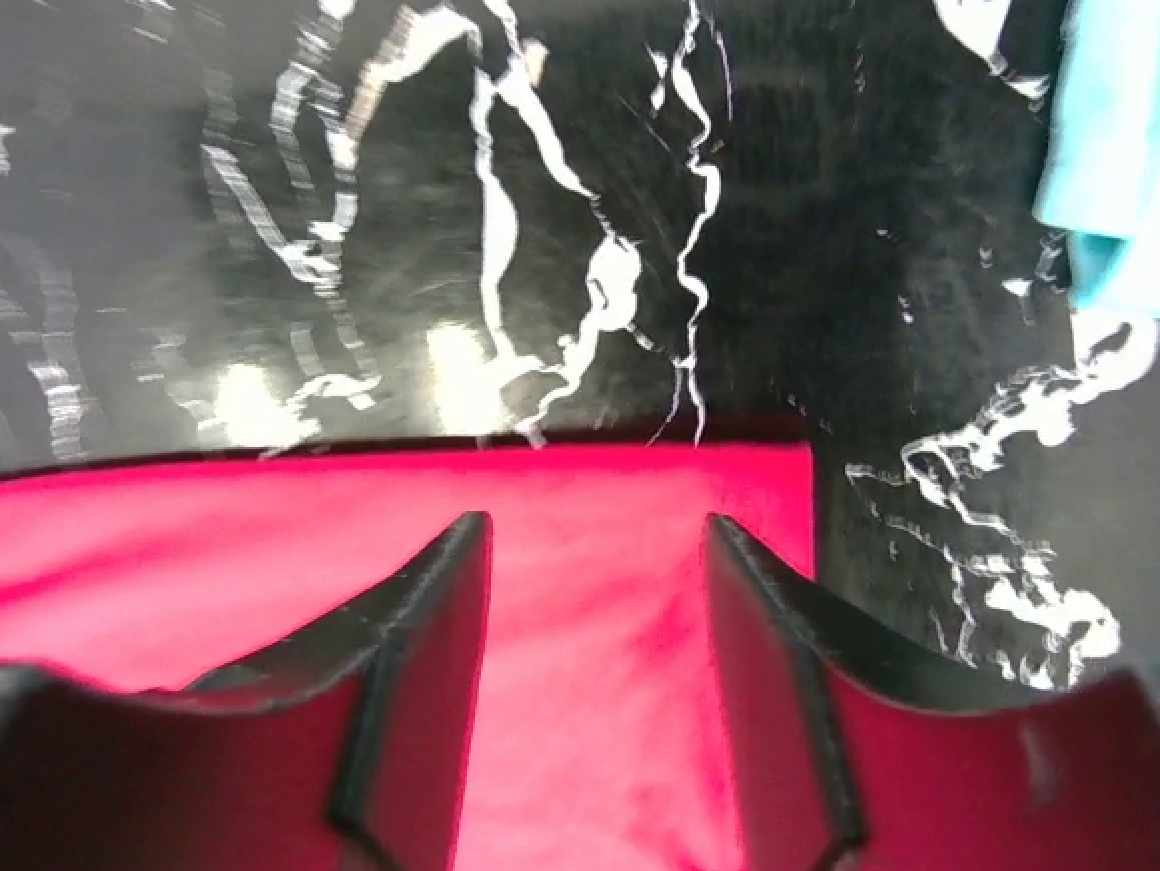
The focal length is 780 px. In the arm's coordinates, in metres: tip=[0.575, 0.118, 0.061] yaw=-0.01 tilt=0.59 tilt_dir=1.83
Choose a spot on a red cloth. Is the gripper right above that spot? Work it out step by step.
Red cloth: at (130, 580)
Where the gripper would land: (626, 457)
Error right in the picture: about -0.143 m
Error up in the picture: about -0.042 m
Picture right, in the arm's axes = (cos(yaw), sin(yaw)) = (cos(-0.01), sin(-0.01)) = (1.000, -0.010)
Picture up, in the arm's axes = (-sin(yaw), cos(yaw)) = (0.010, 1.000)
Move = error right * picture right + error up * picture up = -0.143 * (1.000, -0.010) + (-0.042) * (0.010, 1.000) = (-0.143, -0.041) m
Goal = tip + move = (0.575, 0.118) + (-0.143, -0.041) = (0.432, 0.077) m
Distance to move = sqrt((-0.143)^2 + (-0.041)^2) = 0.149 m
Lined up (within 0.02 m)? 0.149 >= 0.02, so no
